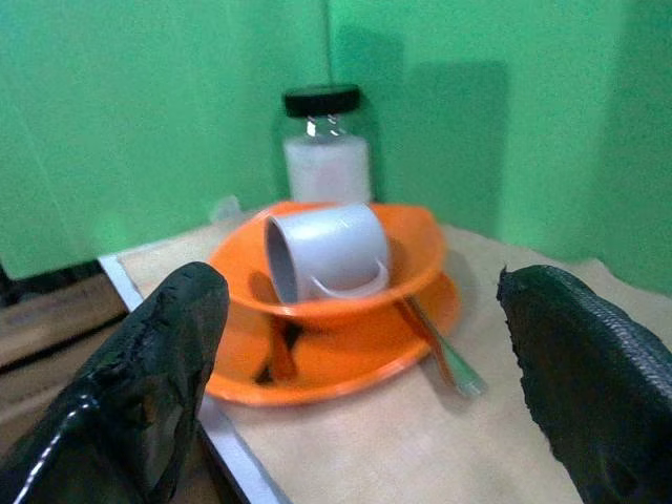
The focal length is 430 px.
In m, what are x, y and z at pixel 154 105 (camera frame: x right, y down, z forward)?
(-0.211, -0.164, 0.491)

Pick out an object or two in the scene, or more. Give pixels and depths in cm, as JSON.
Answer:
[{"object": "metal spoon", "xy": [441, 356], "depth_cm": 27.7}]

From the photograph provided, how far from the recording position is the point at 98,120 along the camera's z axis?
469mm

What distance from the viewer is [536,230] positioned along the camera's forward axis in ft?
1.331

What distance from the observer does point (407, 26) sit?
45.2cm

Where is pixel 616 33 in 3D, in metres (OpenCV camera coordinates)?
(0.201, -0.153, 0.304)

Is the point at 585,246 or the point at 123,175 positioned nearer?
the point at 585,246

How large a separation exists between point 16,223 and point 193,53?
0.901 ft

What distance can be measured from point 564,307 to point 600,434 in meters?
0.021

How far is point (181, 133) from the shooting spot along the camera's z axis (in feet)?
1.685

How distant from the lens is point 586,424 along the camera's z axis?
2.75 inches

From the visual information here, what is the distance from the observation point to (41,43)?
0.427m

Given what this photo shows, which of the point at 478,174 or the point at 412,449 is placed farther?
the point at 478,174

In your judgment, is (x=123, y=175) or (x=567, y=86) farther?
(x=123, y=175)

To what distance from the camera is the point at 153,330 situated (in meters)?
0.069

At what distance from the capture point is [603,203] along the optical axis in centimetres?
34.9

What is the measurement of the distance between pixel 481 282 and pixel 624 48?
20.4 cm
